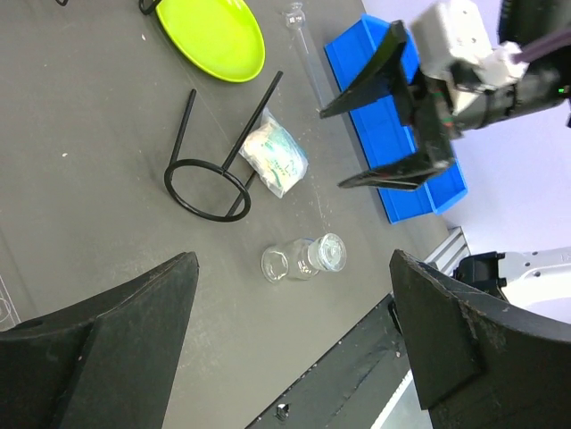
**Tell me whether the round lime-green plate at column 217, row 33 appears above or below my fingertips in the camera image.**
above

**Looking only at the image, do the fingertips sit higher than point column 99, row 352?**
yes

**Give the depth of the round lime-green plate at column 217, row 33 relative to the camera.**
approximately 42.6 cm

